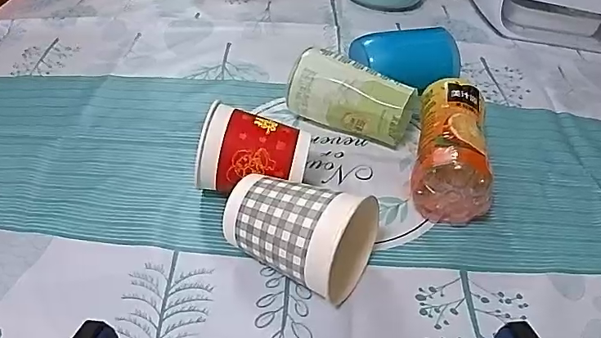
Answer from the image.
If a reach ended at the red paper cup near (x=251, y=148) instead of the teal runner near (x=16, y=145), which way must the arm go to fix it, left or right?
left

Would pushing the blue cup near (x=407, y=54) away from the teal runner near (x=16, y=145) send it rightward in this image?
yes

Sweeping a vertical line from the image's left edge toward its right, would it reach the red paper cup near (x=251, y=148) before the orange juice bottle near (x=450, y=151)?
yes

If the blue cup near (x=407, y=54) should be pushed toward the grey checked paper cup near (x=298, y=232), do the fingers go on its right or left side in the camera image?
right

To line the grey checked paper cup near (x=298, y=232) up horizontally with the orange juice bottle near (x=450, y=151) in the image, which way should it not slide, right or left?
left

